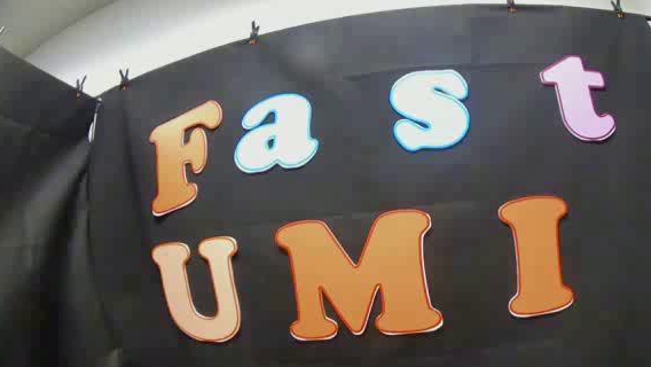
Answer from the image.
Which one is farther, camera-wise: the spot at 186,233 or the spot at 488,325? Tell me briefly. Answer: the spot at 186,233
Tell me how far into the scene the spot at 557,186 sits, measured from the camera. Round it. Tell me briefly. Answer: Depth: 29 in.
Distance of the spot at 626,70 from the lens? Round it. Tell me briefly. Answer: Roughly 30 in from the viewpoint.
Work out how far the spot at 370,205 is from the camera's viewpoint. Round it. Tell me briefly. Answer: The camera is 33 in from the spot at 370,205.
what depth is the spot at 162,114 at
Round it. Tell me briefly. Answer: I'd estimate 44 in.
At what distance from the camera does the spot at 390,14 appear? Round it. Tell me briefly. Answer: The spot at 390,14 sits about 40 in away.
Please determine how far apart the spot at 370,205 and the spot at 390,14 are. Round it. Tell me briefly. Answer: About 26 in, straight-line.
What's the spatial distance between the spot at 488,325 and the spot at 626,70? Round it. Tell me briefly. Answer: Around 35 in, point to point.
